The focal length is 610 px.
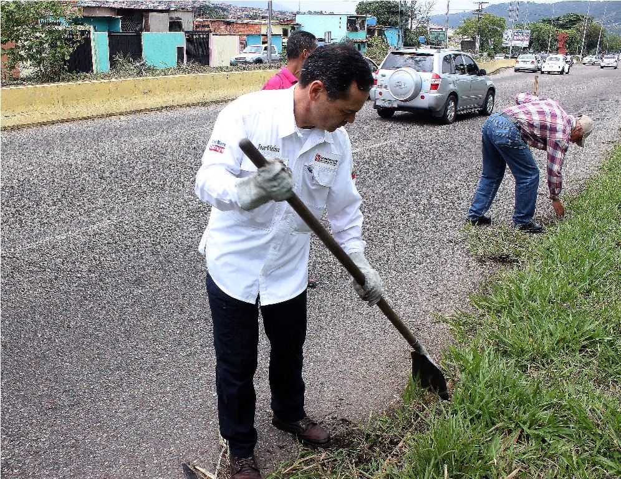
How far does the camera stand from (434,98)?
40.2 feet

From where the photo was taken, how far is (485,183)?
19.9ft

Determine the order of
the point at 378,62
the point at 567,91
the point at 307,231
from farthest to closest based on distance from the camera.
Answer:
the point at 378,62
the point at 567,91
the point at 307,231

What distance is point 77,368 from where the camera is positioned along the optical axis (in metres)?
3.55

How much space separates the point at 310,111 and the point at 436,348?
215cm

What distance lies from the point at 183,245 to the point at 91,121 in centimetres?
661

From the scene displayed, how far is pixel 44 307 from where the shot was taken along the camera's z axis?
4238mm

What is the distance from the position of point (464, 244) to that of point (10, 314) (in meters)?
3.87

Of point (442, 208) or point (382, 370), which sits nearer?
point (382, 370)

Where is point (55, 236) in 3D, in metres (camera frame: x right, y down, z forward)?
(-2.29, -0.03, 5.50)

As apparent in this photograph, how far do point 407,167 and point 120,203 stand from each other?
410 centimetres

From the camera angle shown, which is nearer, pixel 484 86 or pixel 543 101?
pixel 543 101

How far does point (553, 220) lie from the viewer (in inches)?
247

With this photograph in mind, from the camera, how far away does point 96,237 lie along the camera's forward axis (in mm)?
5516

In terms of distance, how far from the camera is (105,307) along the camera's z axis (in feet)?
14.0

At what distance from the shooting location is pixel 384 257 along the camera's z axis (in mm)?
5449

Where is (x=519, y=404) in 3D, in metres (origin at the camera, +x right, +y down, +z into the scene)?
(1.04, 0.82, 3.04)

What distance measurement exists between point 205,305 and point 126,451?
1.56 meters

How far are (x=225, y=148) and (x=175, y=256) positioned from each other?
3.07 m

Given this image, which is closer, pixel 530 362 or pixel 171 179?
pixel 530 362

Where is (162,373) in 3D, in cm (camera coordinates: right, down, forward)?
(-85, 78, 353)

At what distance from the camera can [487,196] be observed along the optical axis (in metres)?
6.08

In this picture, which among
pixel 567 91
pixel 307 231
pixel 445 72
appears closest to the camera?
pixel 307 231
